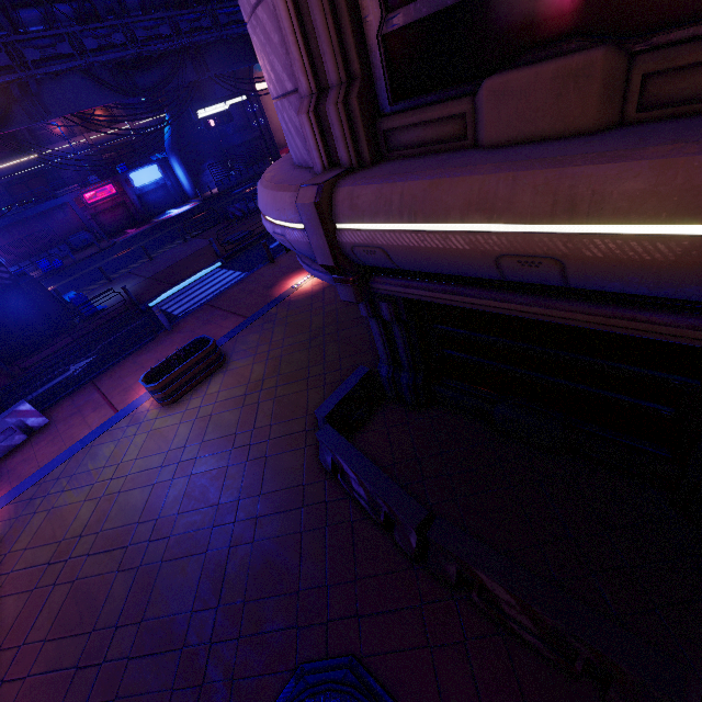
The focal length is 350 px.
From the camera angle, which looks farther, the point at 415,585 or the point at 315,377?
the point at 315,377

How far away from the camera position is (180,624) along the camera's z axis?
5.37 metres

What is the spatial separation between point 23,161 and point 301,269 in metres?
40.0

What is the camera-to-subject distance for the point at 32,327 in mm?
16453

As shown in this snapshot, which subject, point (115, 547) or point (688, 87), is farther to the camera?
point (115, 547)

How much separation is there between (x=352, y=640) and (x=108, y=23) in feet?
81.8

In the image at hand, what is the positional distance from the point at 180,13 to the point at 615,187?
985 inches

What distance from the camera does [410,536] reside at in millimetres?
4891

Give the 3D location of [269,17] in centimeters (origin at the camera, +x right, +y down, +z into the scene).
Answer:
(-105, -430, 452)

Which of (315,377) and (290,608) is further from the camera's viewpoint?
(315,377)

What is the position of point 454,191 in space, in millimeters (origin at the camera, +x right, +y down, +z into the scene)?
(983, -1513, 3328)

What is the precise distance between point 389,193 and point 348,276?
1.47 metres

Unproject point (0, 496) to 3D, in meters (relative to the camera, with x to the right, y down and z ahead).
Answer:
(-8.93, 3.70, 8.95)

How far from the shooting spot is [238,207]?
1027 inches

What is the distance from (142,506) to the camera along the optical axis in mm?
7383

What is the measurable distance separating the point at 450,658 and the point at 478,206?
16.8 feet

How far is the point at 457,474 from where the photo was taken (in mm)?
5977

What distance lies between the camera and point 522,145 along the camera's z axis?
3307 mm

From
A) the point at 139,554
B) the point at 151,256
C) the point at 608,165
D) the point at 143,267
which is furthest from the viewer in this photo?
the point at 151,256

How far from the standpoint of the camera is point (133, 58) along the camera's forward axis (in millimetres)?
19594

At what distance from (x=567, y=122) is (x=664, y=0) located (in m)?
0.86

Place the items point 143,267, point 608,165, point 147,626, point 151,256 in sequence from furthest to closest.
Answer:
point 151,256, point 143,267, point 147,626, point 608,165

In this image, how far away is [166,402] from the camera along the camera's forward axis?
978cm
